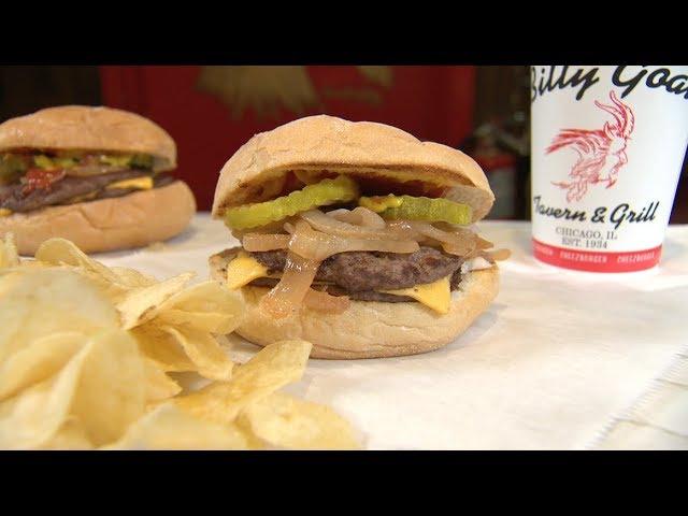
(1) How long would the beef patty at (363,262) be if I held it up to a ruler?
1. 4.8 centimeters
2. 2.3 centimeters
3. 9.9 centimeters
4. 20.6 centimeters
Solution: 3
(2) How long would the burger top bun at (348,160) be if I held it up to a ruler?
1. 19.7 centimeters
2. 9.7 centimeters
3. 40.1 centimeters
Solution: 2
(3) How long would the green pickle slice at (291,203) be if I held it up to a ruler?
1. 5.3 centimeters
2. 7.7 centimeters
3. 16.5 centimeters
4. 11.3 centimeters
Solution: 1
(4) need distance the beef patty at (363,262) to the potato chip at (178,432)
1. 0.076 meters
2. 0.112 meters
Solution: 2
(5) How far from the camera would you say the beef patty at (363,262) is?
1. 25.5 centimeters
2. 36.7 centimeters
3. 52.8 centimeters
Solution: 2
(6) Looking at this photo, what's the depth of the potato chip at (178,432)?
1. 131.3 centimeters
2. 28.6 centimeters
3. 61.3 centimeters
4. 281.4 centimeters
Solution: 2
